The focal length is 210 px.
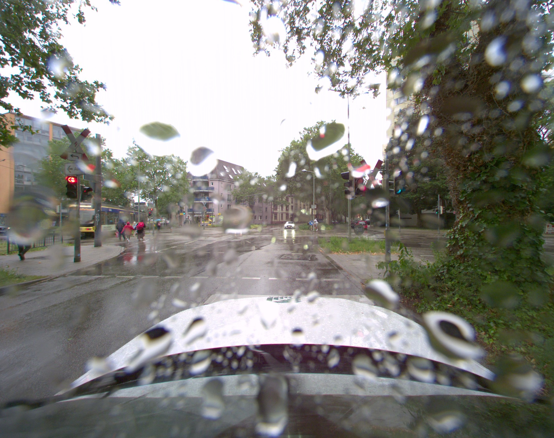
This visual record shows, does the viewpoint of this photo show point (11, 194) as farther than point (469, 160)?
Yes

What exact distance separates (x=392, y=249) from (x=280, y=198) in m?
59.9

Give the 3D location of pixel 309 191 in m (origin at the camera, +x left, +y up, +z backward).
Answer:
(-6.02, 5.49, -43.15)

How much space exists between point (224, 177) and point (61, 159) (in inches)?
1934

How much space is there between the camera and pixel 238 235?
98.9 feet

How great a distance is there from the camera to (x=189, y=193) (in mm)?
38079

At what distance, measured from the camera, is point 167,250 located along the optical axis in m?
10.2

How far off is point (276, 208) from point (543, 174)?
178ft

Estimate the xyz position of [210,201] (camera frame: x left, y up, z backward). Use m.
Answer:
(17.96, 4.01, -53.06)

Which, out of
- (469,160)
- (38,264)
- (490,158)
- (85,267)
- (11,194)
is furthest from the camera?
(11,194)

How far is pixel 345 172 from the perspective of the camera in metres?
7.26

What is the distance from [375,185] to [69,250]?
15.0 meters

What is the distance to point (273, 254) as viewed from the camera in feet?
28.9

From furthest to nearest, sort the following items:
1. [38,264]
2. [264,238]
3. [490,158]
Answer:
[490,158]
[264,238]
[38,264]

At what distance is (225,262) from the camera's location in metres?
7.23

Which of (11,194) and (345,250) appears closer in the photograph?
(345,250)

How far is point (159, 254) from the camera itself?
925cm

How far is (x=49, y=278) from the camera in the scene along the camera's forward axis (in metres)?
5.50

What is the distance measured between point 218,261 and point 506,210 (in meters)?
46.0

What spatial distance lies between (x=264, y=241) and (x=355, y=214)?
24.1 feet

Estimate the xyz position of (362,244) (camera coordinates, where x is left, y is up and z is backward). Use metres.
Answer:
(-4.08, -1.33, -10.39)

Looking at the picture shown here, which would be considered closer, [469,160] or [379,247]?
[379,247]

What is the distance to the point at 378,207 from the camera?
40.6 metres
